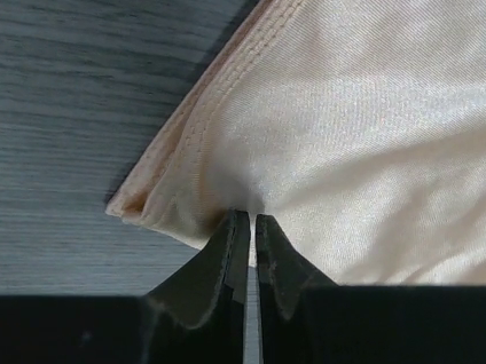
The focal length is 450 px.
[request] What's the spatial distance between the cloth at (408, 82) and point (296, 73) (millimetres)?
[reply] 37 millimetres
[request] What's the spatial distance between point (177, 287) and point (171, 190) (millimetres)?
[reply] 54 millimetres
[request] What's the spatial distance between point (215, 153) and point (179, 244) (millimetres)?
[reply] 40 millimetres
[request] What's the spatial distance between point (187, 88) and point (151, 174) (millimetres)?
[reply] 29 millimetres
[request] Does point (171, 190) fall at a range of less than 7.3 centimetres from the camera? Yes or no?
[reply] no
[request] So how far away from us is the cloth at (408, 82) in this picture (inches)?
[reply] 5.2 inches
